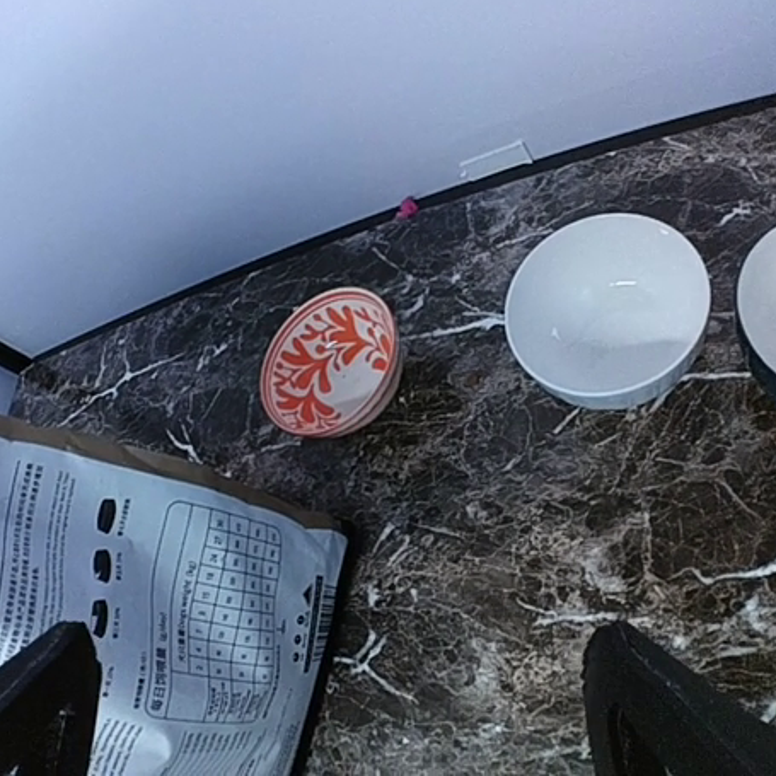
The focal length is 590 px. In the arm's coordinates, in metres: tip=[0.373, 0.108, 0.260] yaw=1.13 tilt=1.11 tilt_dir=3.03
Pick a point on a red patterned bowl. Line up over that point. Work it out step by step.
Red patterned bowl: at (330, 376)
Where the gripper would land: (592, 667)
Offset right in the picture ≈ -0.161 m
Offset up in the picture ≈ 0.230 m
Picture right, in the arm's axes = (cos(yaw), sin(yaw)) = (cos(1.13), sin(1.13)) = (0.427, 0.904)
Picture up, in the arm's axes = (-sin(yaw), cos(yaw)) = (-0.904, 0.427)
Move = offset right × picture right + offset up × picture up = -0.161 × (0.427, 0.904) + 0.230 × (-0.904, 0.427) = (-0.277, -0.047) m
Target = tip + move = (0.373, 0.108) + (-0.277, -0.047) = (0.096, 0.061) m
Distance to move = √((-0.277)² + (-0.047)²) = 0.281 m
Already lined up (within 0.02 m)? 0.281 ≥ 0.02, so no
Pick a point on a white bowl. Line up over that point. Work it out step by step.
White bowl: at (611, 297)
Where the gripper would land: (592, 667)
Offset right in the picture ≈ 0.057 m
Offset up in the picture ≈ 0.206 m
Picture right, in the arm's axes = (cos(yaw), sin(yaw)) = (cos(1.13), sin(1.13)) = (0.427, 0.904)
Picture up, in the arm's axes = (-sin(yaw), cos(yaw)) = (-0.904, 0.427)
Move = offset right × picture right + offset up × picture up = 0.057 × (0.427, 0.904) + 0.206 × (-0.904, 0.427) = (-0.162, 0.139) m
Target = tip + move = (0.373, 0.108) + (-0.162, 0.139) = (0.211, 0.247) m
Distance to move = √((-0.162)² + 0.139²) = 0.213 m
Already lined up (within 0.02 m)? 0.213 ≥ 0.02, so no
